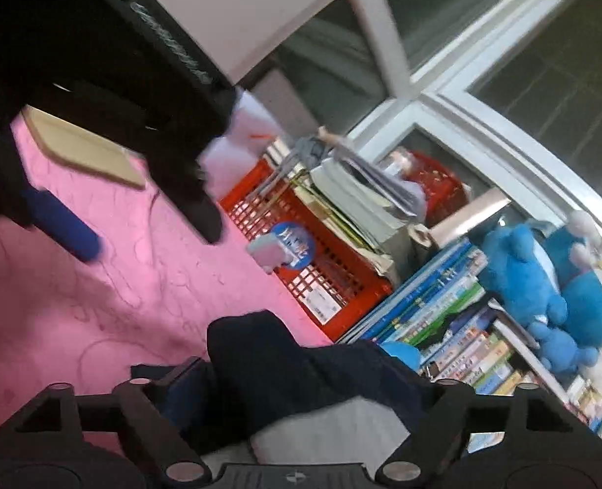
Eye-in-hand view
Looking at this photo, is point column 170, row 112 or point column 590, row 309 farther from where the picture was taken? point column 590, row 309
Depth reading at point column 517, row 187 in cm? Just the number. 73.6
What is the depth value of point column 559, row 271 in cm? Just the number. 53.3
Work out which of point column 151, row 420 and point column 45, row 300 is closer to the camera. point column 151, row 420
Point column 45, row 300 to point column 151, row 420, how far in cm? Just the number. 14.0
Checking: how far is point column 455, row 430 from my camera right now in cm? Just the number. 6.7
